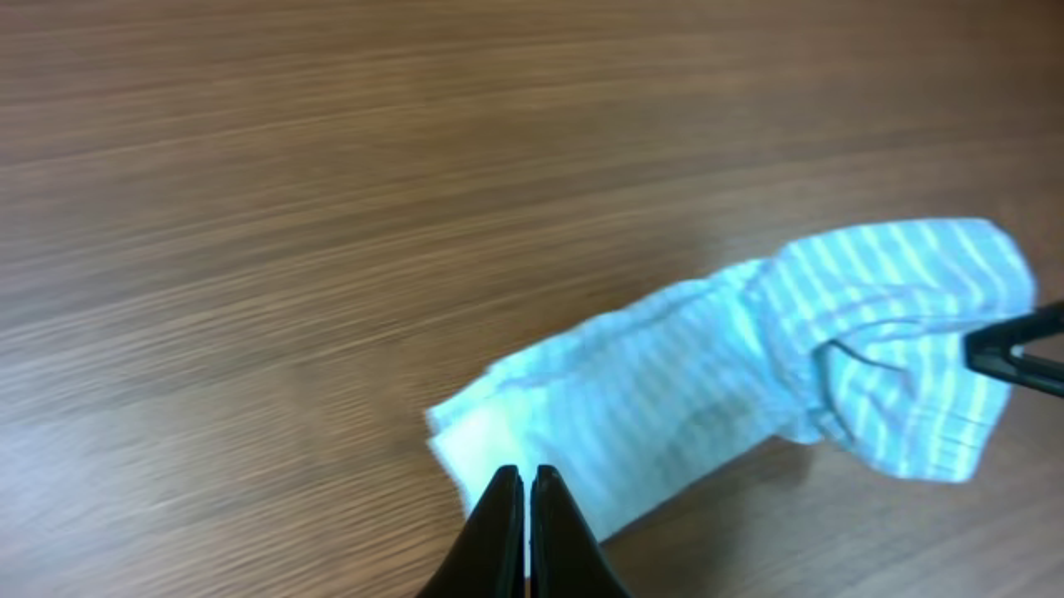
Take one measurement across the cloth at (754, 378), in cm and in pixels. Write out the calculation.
Physical size: about 20.9 cm
Endpoints: (434, 430), (961, 345)
Size in the image = sqrt((961 - 434)^2 + (430 - 345)^2) = 534 px
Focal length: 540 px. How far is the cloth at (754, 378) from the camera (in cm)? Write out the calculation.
Depth = focal length * physical size / size in the image = 540 * 20.9 / 534 = 21.1 cm
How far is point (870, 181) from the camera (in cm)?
34.5
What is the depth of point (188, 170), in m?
0.23
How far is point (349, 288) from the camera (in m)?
0.24
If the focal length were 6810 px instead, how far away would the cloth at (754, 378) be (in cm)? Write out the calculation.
Depth = focal length * physical size / size in the image = 6810 * 20.9 / 534 = 266.5 cm
